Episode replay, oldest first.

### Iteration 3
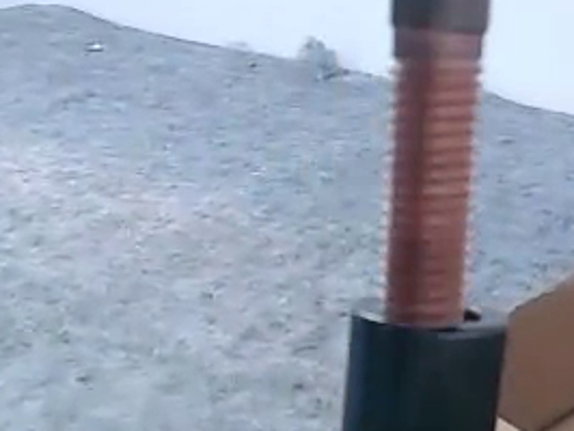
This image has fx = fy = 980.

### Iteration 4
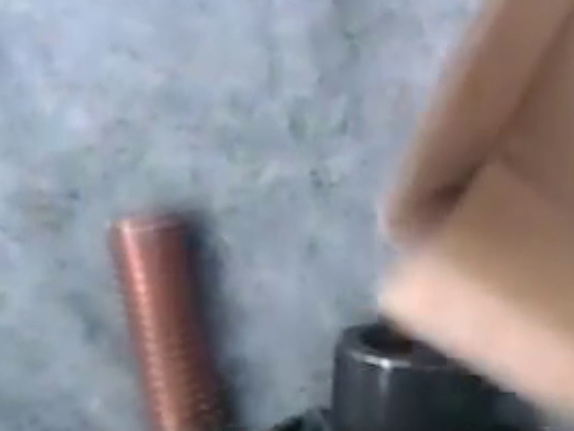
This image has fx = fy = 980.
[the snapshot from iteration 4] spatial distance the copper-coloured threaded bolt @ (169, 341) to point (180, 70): 3.6 cm
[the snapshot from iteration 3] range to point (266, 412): 27.9 cm
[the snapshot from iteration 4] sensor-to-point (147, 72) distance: 13.4 cm
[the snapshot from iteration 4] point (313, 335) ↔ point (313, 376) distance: 0.6 cm
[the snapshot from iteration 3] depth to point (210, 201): 41.5 cm
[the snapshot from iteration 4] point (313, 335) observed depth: 13.4 cm
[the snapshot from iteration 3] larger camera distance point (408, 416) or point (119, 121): point (119, 121)
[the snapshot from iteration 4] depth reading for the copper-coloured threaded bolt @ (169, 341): 13.3 cm
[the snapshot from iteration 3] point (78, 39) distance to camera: 65.3 cm
